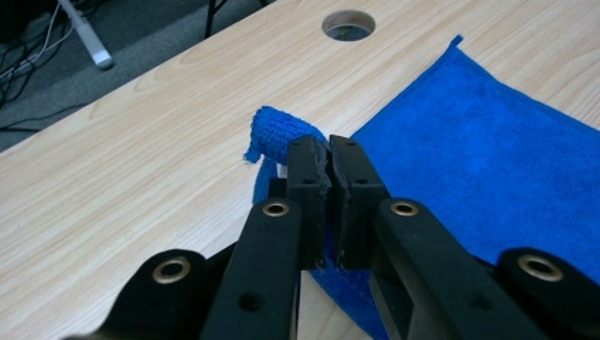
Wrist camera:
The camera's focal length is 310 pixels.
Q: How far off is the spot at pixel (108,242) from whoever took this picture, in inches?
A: Approx. 7.5 in
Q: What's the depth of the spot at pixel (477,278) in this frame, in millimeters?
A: Approx. 54 mm
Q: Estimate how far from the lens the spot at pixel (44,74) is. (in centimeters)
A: Approx. 134.3 cm
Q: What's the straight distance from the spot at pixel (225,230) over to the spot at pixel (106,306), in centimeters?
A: Approx. 7.6 cm
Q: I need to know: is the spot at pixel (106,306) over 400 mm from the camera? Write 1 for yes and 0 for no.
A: 0
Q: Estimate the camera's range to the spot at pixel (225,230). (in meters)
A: Approx. 0.189 m
